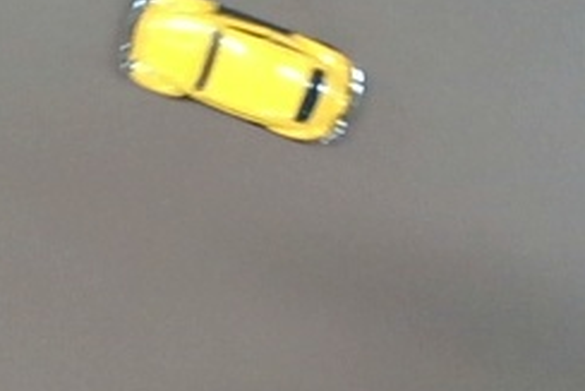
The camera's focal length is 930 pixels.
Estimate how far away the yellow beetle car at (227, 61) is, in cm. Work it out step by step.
True size ~ 11.3 cm
Edge pixels: (127, 26), (356, 106)
Apparent size = sqrt((356 - 127)**2 + (106 - 26)**2) = 243 px
Distance from the camera = focal length * true size / apparent size = 930 * 11.3 / 243 = 43.2 cm
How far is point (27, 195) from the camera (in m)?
0.471
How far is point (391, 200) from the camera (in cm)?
46.6
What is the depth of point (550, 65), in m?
0.443
